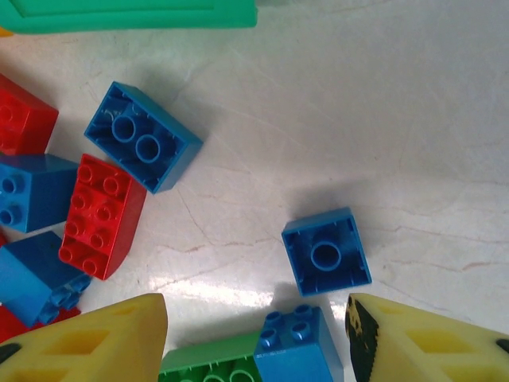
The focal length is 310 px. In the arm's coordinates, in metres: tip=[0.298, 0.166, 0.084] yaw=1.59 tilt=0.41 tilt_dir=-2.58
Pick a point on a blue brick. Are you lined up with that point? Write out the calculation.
Blue brick: at (326, 252)
Going straight down, the gripper lands at: (284, 243)
Error right in the picture: about 0.021 m
Error up in the picture: about 0.002 m
Picture right, in the arm's axes = (cos(yaw), sin(yaw)) = (cos(1.59), sin(1.59)) = (-0.019, 1.000)
Picture up, in the arm's axes = (-sin(yaw), cos(yaw)) = (-1.000, -0.019)
Move = error right * picture right + error up * picture up = 0.021 * (-0.019, 1.000) + 0.002 * (-1.000, -0.019) = (-0.002, 0.021) m
New position = tip + move = (0.298, 0.166) + (-0.002, 0.021) = (0.296, 0.187) m
Distance to move = sqrt((-0.002)^2 + 0.021^2) = 0.021 m
Lined up (within 0.02 m)? 0.021 >= 0.02, so no
